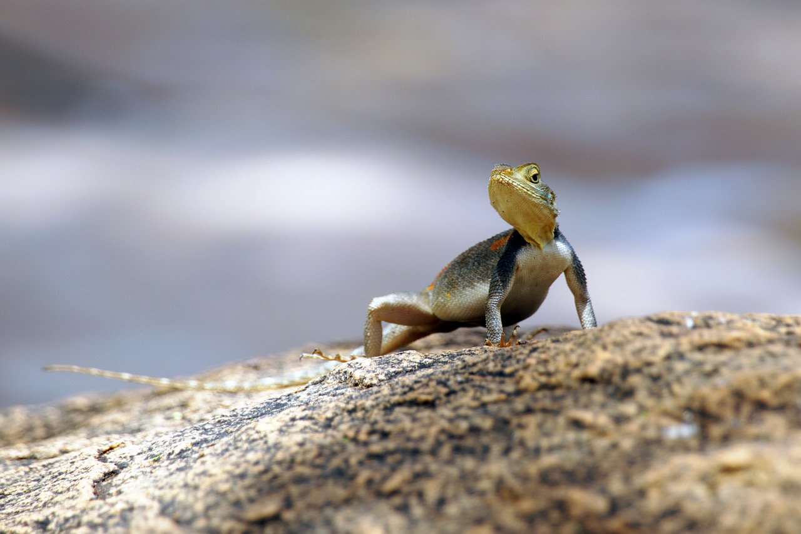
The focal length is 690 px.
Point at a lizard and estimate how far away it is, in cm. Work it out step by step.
Position in the image: (458, 287)
Edge pixels: (45, 367), (566, 239)
Size in the image = √((566 − 45)² + (367 − 239)²) = 536 px
Real size ≈ 17.0 cm
Depth = focal length × real size ÷ size in the image = 690 × 17.0 ÷ 536 = 21.9 cm
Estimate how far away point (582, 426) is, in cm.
11.2
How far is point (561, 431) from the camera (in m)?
0.112
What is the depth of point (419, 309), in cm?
23.2
